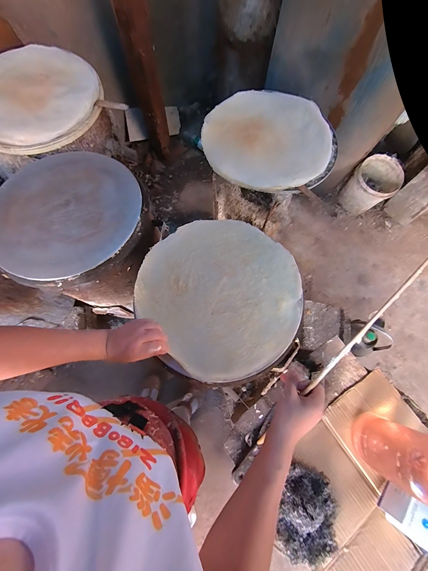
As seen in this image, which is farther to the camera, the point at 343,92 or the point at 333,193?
the point at 333,193

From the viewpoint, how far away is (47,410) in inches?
10.17

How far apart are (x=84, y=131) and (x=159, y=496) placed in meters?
0.886

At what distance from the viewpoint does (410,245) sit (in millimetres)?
1602

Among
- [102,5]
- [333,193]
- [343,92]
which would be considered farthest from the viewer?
[333,193]

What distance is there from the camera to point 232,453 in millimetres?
523

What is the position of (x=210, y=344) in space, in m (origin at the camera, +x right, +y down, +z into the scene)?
(-0.006, 0.123, 0.484)

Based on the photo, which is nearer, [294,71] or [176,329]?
[176,329]

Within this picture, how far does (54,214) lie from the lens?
0.566 m

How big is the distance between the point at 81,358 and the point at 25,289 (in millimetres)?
515

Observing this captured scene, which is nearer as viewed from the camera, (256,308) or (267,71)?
(256,308)

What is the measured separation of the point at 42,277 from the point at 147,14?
1.323 metres

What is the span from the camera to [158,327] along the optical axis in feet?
1.462

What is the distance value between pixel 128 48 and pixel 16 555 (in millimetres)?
1632

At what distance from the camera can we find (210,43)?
4.777ft

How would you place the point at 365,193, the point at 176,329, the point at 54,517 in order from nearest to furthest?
the point at 54,517
the point at 176,329
the point at 365,193

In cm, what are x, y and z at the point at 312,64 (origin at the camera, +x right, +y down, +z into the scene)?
(47.2, -105.3, 111.0)

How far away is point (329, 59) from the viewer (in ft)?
3.432

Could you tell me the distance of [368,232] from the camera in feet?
5.317

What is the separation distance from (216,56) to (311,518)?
7.161 feet

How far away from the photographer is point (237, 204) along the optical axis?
2.766ft

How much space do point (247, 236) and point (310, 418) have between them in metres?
0.395

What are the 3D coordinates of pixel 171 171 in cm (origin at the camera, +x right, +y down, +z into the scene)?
(-30.5, -81.8, 167.2)
